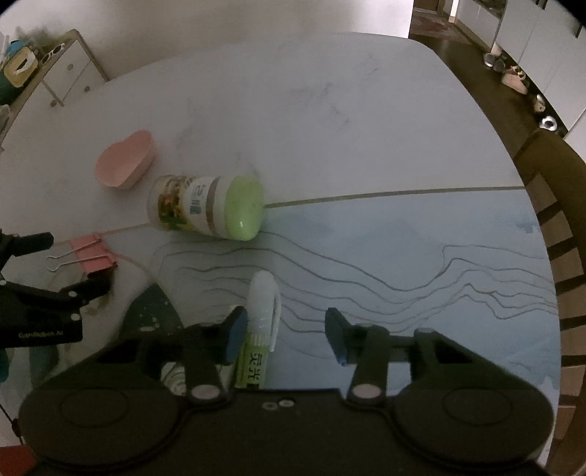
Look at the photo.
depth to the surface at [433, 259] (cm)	18
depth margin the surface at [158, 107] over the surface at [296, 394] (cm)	22
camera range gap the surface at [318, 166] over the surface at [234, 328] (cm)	11
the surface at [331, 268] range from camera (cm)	19
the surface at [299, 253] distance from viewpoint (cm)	20
